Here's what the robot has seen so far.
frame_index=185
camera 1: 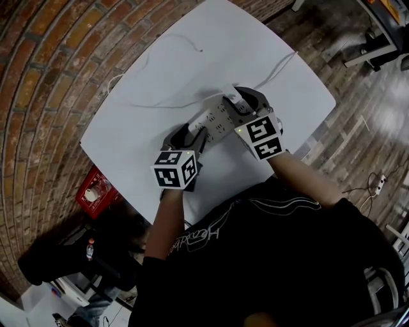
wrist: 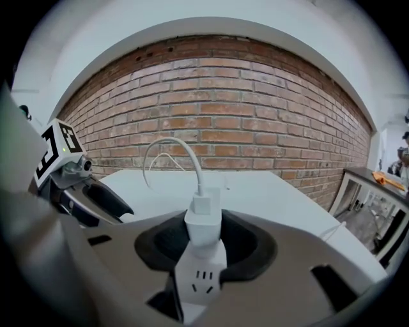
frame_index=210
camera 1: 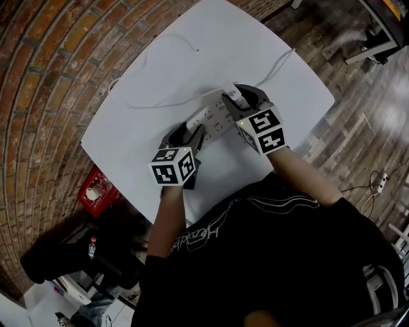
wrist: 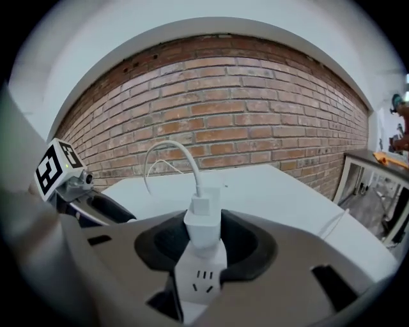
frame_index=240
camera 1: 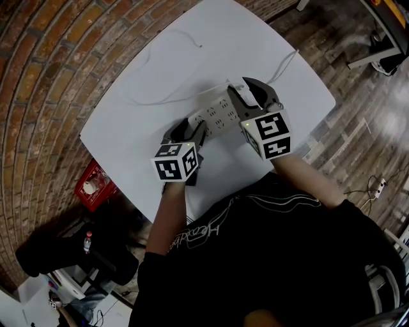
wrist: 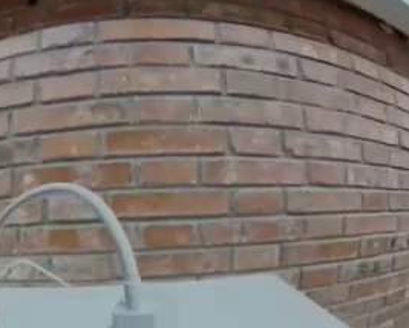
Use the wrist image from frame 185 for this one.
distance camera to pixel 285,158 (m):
0.414
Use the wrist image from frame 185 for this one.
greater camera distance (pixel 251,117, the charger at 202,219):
pixel 251,117
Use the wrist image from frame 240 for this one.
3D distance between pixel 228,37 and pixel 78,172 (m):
0.420
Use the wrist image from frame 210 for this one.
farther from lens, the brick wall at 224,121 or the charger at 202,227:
brick wall
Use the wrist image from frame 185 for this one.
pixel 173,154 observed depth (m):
0.433
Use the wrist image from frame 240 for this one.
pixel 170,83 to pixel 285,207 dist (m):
0.345
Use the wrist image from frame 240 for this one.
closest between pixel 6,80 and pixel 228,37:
pixel 6,80
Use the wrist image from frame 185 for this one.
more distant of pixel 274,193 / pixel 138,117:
pixel 138,117
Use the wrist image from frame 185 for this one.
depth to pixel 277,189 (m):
0.268
